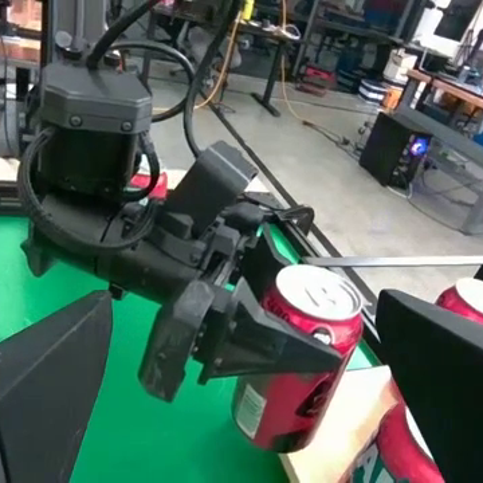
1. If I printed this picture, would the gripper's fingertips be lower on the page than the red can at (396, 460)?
No.
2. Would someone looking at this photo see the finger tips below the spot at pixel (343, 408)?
No.
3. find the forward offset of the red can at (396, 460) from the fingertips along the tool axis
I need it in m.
0.074 meters.
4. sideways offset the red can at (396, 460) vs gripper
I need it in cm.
8.4 centimeters to the right.
